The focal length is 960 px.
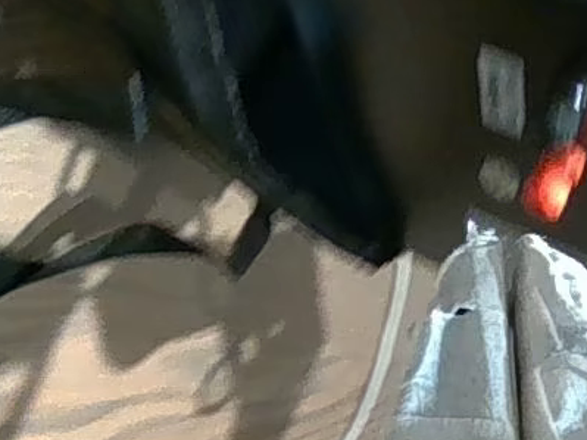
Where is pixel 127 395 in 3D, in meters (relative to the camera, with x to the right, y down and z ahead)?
(-0.110, 0.120, 0.656)

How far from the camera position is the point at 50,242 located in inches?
21.77

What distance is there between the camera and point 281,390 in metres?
0.84

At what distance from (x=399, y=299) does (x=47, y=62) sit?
0.54 metres

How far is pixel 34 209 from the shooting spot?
1.759 feet

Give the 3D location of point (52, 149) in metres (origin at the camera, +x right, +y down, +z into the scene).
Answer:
(-0.125, -0.036, 0.534)

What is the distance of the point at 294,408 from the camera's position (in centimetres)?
87.0

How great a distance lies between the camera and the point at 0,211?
518 millimetres

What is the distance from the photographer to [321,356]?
0.88m

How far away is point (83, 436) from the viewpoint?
2.070ft

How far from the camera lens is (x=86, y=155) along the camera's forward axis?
553 mm

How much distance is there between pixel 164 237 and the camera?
2.078 ft

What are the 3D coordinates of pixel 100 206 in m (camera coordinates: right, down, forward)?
(-0.109, -0.006, 0.577)
